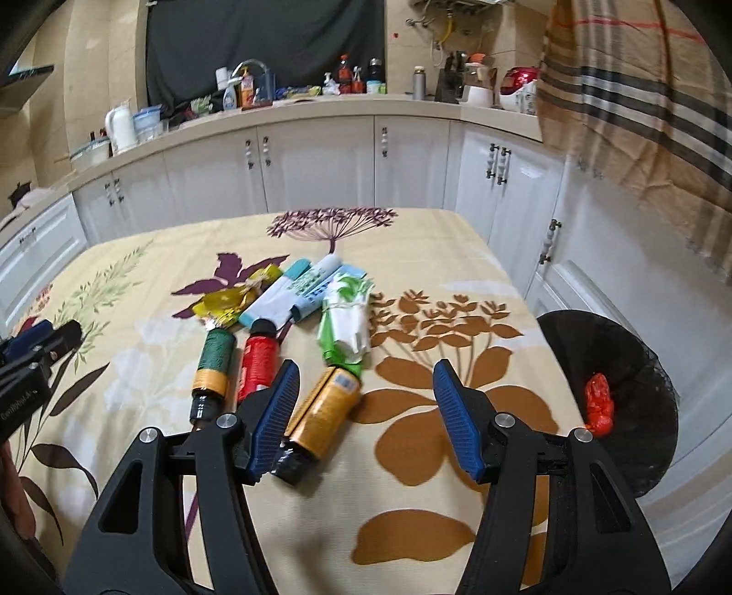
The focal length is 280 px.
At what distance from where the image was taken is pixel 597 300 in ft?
1.40

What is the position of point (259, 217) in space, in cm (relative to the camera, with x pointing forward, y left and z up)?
(38.0, 15.8, 11.3)

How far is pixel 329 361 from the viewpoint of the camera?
0.16 m

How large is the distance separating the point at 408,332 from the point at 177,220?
124.4 centimetres

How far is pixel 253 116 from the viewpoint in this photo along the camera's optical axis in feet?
2.65

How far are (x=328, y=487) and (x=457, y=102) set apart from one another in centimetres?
144.2

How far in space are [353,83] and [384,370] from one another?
1.62 m

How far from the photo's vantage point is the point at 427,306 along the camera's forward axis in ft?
0.73

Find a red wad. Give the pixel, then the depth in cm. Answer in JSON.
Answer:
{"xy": [598, 405], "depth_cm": 28.1}

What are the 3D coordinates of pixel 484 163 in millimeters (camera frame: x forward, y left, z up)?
(819, -394, 442)

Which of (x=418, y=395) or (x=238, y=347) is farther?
(x=238, y=347)

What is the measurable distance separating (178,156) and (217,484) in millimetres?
1240

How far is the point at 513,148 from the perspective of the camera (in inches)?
25.37

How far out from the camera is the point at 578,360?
32.0 centimetres

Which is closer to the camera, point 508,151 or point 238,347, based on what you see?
point 238,347

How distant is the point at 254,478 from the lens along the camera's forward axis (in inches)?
2.40

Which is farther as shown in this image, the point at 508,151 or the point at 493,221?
the point at 493,221

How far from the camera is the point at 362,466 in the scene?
0.13 m
